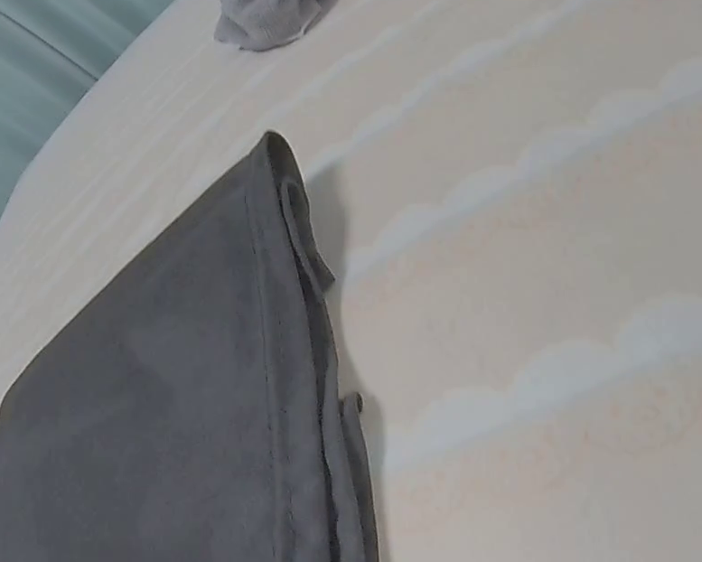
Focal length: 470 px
Question: What is the depth value of pixel (49, 96)? (in mm)
Answer: That's 1499 mm.

Question: Could you estimate how far pixel (25, 302) is from the camera? (in mm)
Answer: Pixel (25, 302) sits about 460 mm away.

Question: From the camera, how far is pixel (626, 238)? (in mm)
Answer: Estimated at 129 mm.

Question: depth from camera for pixel (266, 341)
(in mm)
Answer: About 156 mm from the camera.

Question: farther from camera: pixel (183, 192) or pixel (343, 116)?
Answer: Pixel (183, 192) is deeper.

Question: Give the depth of pixel (252, 210) relative to the camera. (in mm)
Answer: I'd say 188 mm.

Question: Could you work out the distance between pixel (49, 96) and pixel (266, 341)? (in mm)
Answer: Close to 1843 mm.

